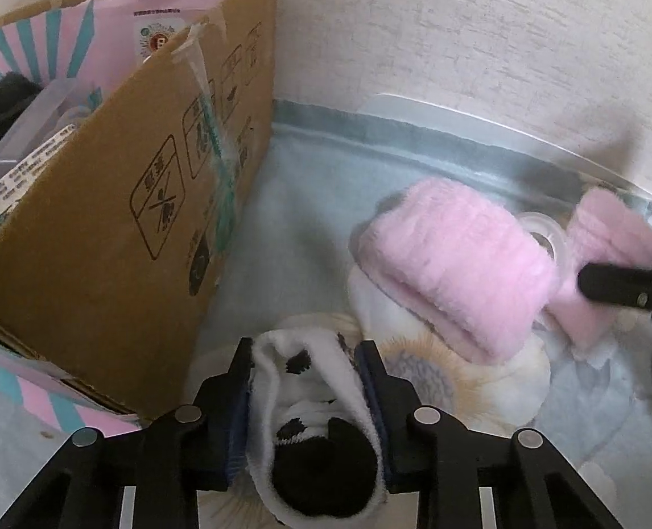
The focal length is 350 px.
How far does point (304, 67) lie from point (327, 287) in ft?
0.465

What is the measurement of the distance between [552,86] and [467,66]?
6.1cm

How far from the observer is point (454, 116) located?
21.0 centimetres

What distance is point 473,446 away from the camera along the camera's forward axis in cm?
6.7

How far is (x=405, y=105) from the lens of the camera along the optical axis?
21.1cm

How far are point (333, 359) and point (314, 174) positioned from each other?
0.453 feet

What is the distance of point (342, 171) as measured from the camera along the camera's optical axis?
215mm

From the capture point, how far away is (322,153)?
0.221 metres

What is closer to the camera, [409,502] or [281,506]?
[281,506]

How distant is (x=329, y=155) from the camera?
0.221 m

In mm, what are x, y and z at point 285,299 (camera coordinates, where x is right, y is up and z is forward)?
(-19, -17, 166)

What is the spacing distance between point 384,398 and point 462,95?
195mm

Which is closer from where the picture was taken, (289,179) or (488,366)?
(488,366)

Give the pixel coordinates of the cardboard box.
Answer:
(126, 254)

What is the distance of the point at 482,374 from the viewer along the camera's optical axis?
0.148 m

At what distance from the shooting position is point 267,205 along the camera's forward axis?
0.195 m

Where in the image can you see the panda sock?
(316, 453)

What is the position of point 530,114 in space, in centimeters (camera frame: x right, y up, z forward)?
(14.0, 10.4, 19.3)

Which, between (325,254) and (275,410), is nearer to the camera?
(275,410)
